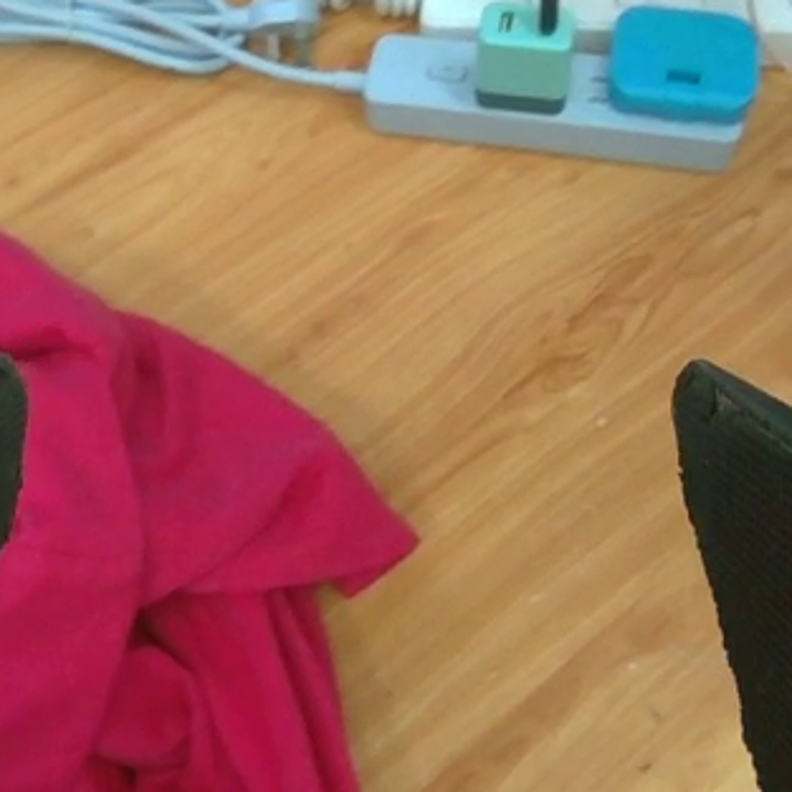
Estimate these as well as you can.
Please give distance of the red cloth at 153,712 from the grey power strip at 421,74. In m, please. 0.302m
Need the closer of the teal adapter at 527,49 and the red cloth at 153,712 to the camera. The red cloth
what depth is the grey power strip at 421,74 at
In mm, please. 521mm
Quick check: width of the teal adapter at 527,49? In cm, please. 4.1cm
